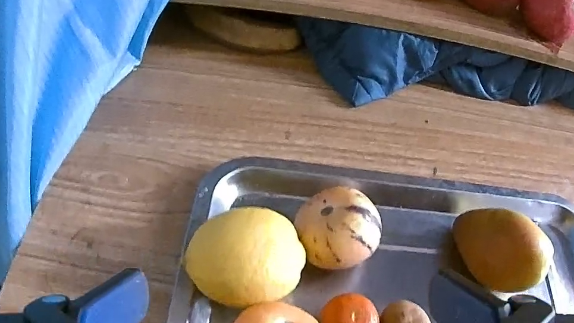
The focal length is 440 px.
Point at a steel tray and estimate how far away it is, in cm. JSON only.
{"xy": [403, 179], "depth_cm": 27.3}
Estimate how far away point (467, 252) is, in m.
0.255
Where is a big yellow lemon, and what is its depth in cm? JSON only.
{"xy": [245, 256], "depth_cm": 21.1}
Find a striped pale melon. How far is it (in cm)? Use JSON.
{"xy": [338, 228], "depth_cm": 23.6}
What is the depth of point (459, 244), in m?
0.264
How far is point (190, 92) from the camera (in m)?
0.344
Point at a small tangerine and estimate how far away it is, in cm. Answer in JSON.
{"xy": [348, 322], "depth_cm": 21.7}
